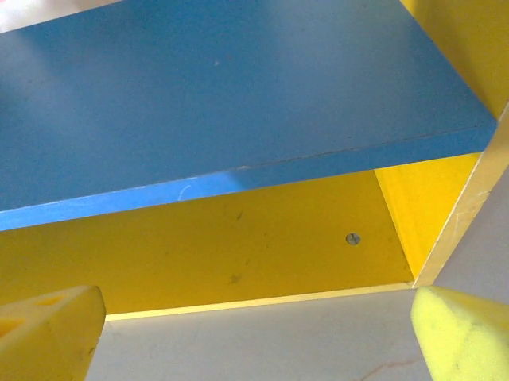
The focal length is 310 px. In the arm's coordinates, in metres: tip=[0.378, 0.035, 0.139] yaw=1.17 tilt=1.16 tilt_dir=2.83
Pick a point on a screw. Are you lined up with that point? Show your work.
Screw: at (352, 238)
Where the gripper would land if lowered vertically: (296, 372)
Offset right in the picture ≈ 0.048 m
Offset up in the picture ≈ 0.081 m
Picture right, in the arm's axes = (cos(yaw), sin(yaw)) = (cos(1.17), sin(1.17)) = (0.390, 0.921)
Picture up, in the arm's axes = (-sin(yaw), cos(yaw)) = (-0.921, 0.390)
Move = offset right × picture right + offset up × picture up = 0.048 × (0.390, 0.921) + 0.081 × (-0.921, 0.390) = (-0.056, 0.076) m
Goal = tip + move = (0.378, 0.035) + (-0.056, 0.076) = (0.322, 0.111) m
Distance to move = √((-0.056)² + 0.076²) = 0.094 m
Lined up (within 0.02 m)? 0.094 ≥ 0.02, so no
